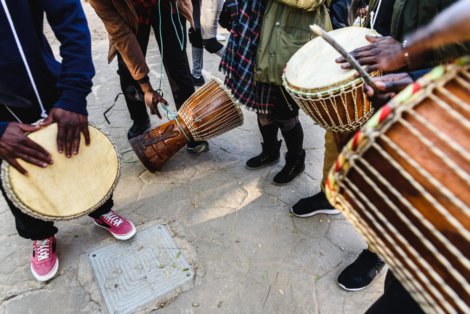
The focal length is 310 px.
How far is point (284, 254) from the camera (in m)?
1.47
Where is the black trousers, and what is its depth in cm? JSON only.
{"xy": [169, 63], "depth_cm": 185.4}
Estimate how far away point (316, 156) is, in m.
2.06
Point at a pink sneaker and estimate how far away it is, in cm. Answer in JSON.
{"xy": [44, 259], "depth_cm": 135.3}
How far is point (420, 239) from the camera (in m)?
0.72
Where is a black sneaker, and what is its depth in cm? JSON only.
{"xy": [313, 206], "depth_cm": 161.9}
